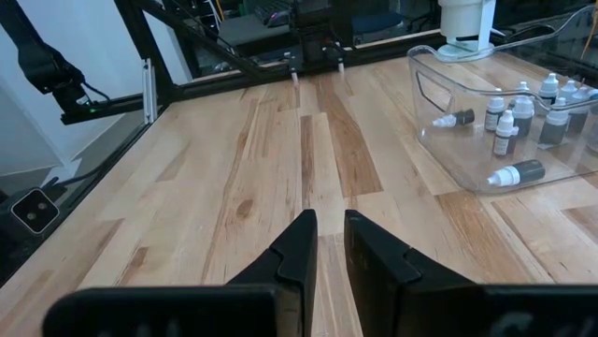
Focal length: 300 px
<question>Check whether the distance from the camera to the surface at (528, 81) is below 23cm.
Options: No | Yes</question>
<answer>No</answer>
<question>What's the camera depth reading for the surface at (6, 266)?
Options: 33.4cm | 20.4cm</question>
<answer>33.4cm</answer>
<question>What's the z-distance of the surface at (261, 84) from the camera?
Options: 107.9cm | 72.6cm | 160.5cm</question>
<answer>72.6cm</answer>
